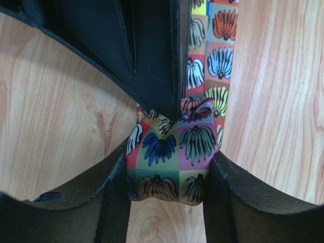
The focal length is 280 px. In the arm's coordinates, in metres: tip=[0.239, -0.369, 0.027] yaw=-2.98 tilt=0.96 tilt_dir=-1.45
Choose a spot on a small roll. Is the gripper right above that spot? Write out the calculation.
Small roll: at (175, 159)
Spot straight below the gripper: (167, 145)
Error right in the image: about 0.002 m
Error up in the image: about -0.004 m
Image right, in the arm's axes = (cos(yaw), sin(yaw)) = (cos(-2.98), sin(-2.98)) = (-0.987, -0.161)
Image up, in the arm's axes = (-sin(yaw), cos(yaw)) = (0.161, -0.987)
Move = error right * image right + error up * image up = 0.002 * (-0.987, -0.161) + (-0.004) * (0.161, -0.987) = (-0.003, 0.004) m
Target = tip + move = (0.239, -0.369) + (-0.003, 0.004) = (0.236, -0.365) m
Length of the move = sqrt((-0.003)^2 + 0.004^2) = 0.005 m
Lined up (within 0.02 m)? 0.005 < 0.02, so yes
